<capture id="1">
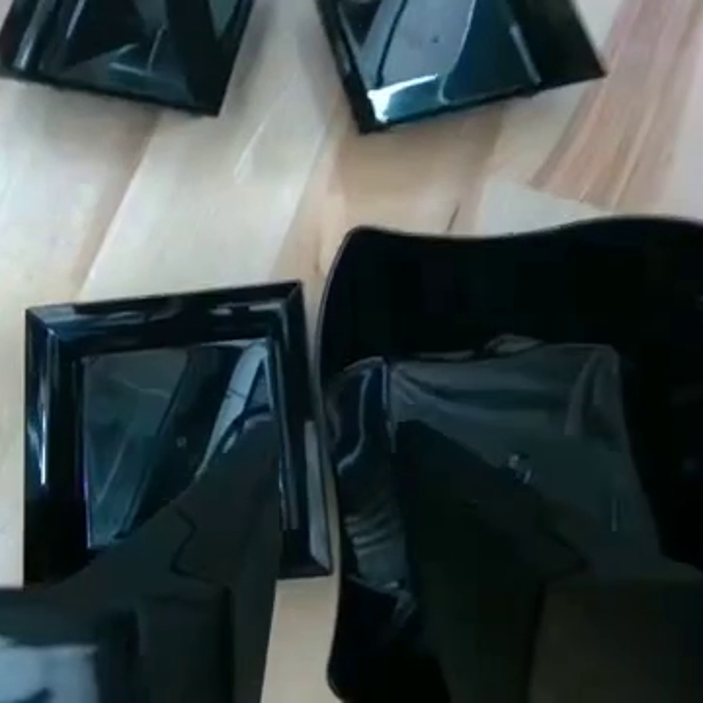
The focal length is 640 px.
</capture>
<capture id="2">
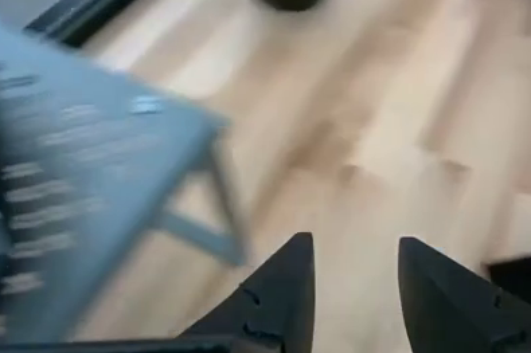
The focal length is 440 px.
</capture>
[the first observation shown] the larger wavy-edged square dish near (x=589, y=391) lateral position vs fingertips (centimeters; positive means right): +5
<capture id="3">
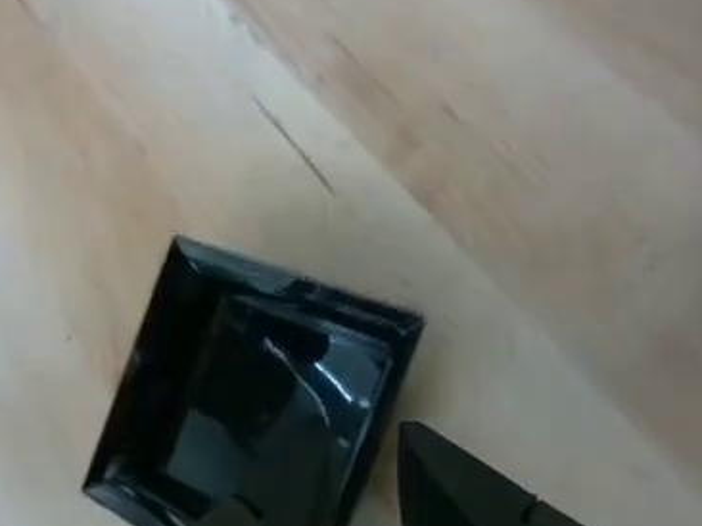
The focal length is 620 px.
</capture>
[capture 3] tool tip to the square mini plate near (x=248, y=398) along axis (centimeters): 3
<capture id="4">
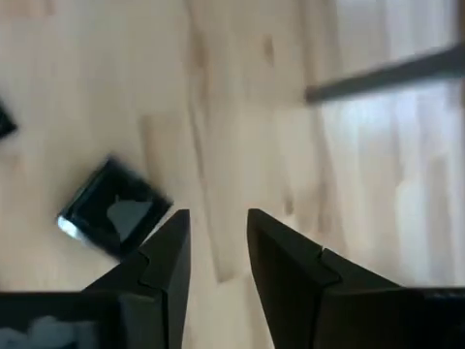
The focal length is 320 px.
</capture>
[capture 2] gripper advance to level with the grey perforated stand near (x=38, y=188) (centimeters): 5
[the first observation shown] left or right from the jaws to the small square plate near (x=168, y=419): left
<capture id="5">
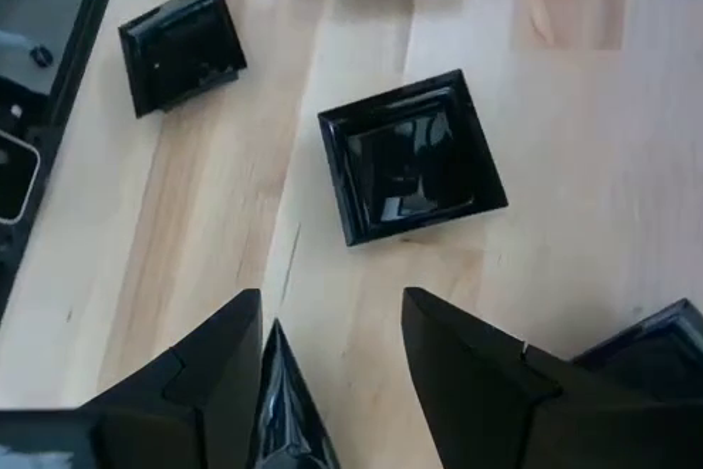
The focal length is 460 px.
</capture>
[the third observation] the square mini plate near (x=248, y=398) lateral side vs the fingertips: left
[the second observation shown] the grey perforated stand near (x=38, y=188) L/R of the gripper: left
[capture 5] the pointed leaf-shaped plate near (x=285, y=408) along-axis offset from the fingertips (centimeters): 5
